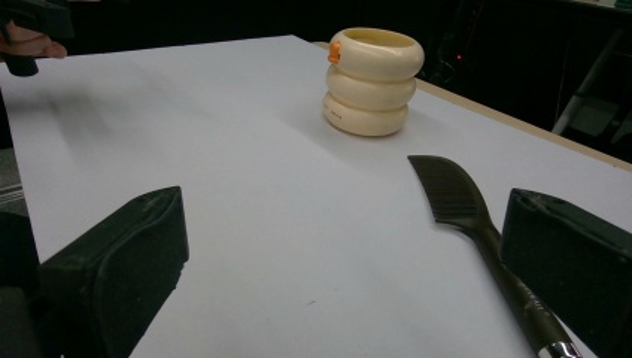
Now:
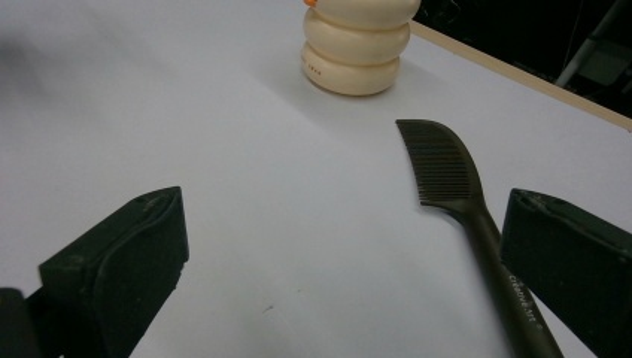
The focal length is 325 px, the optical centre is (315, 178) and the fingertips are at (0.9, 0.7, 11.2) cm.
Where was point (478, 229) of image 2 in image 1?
[486, 240]
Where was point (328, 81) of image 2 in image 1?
[347, 124]
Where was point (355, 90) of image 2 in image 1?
[370, 131]
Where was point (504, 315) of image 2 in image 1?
[518, 315]
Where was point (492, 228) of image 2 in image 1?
[497, 237]
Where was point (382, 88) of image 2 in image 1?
[393, 130]
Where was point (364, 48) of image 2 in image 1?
[378, 96]
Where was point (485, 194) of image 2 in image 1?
[490, 213]
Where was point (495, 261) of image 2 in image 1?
[503, 267]
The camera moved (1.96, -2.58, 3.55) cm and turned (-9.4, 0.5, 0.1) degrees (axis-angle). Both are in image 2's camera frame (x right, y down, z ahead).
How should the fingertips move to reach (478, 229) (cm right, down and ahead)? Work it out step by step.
Same point in image 1: (486, 240)
Lens distortion: small
Without the rotation = (486, 240) rotated by (9.4, -0.5, -0.1) degrees = (480, 186)
Parallax in y = 186 - 229 = -43 px
Pixels from centre = 186 - 178 = 8 px
Depth = (focal length * move down - pixels from centre * move ahead) / parallax = (325 * (-2.58) - 8 * 3.55) / (-43) = (-838.5 - 28.4) / (-43) = -866.9 / (-43) = 20.2 cm
Right of the camera = (x - centre x) * depth / focal length = (478 - 315) * 20.2 / 325 = 10.1 cm
Down from the camera = (y - centre y) * depth / focal length = (229 - 178) * 20.2 / 325 = 3.2 cm
From the fingertips = (right, down, depth) - fingertips = (10.1, 3.2, 20.2) - (0.9, 0.7, 11.2) = (9.2, 2.5, 9.0) cm
Would closing now pinch that exact spot? no
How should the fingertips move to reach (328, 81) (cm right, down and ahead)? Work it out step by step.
Same point in image 1: (347, 124)
Lens distortion: small
Without the rotation = (347, 124) rotated by (9.4, -0.5, -0.1) degrees = (345, 67)
Parallax in x = 345 - 328 = 17 px
Pixels from centre = 345 - 315 = 30 px
Depth = (focal length * move right - pixels from centre * move ahead) / parallax = (325 * 1.96 - 30 * 3.55) / 17 = (637 - 106.5) / 17 = 530.5 / 17 = 31.2 cm
Right of the camera = (x - centre x) * depth / focal length = (328 - 315) * 31.2 / 325 = 1.2 cm
Down from the camera = (y - centre y) * depth / focal length = (81 - 178) * 31.2 / 325 = -9.3 cm
From the fingertips = (right, down, depth) - fingertips = (1.2, -9.3, 31.2) - (0.9, 0.7, 11.2) = (0.3, -10.0, 20.0) cm
Would closing now pinch that exact spot? no
